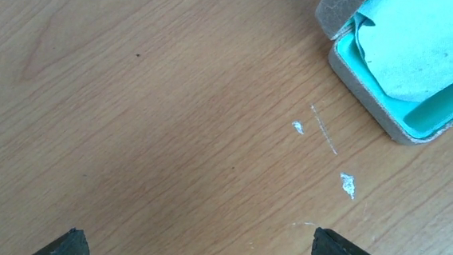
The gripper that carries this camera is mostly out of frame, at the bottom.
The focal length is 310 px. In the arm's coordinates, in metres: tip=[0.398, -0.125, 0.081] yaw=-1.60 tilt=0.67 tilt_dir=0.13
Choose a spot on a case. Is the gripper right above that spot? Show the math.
Case: pixel (411, 122)
Going straight down, the gripper lands at: (216, 233)
Offset right in the image: about 0.097 m
Offset up in the image: about 0.053 m
Image right, in the arm's axes = (cos(yaw), sin(yaw)) = (cos(-1.60), sin(-1.60)) = (-0.029, -1.000)
Image up, in the arm's axes = (-sin(yaw), cos(yaw)) = (1.000, -0.029)
Move = offset right * image right + offset up * image up = 0.097 * (-0.029, -1.000) + 0.053 * (1.000, -0.029) = (0.050, -0.099) m
Goal = tip + move = (0.398, -0.125) + (0.050, -0.099) = (0.448, -0.224) m
Distance to move = sqrt(0.050^2 + (-0.099)^2) = 0.111 m
Lined up (within 0.02 m)? 0.111 >= 0.02, so no
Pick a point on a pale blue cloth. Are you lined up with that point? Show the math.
Pale blue cloth: pixel (407, 46)
Going straight down, the gripper lands at: (216, 233)
Offset right in the image: about 0.102 m
Offset up in the image: about 0.095 m
Image right, in the arm's axes = (cos(yaw), sin(yaw)) = (cos(-1.60), sin(-1.60)) = (-0.029, -1.000)
Image up, in the arm's axes = (-sin(yaw), cos(yaw)) = (1.000, -0.029)
Move = offset right * image right + offset up * image up = 0.102 * (-0.029, -1.000) + 0.095 * (1.000, -0.029) = (0.092, -0.105) m
Goal = tip + move = (0.398, -0.125) + (0.092, -0.105) = (0.490, -0.230) m
Distance to move = sqrt(0.092^2 + (-0.105)^2) = 0.140 m
Lined up (within 0.02 m)? 0.140 >= 0.02, so no
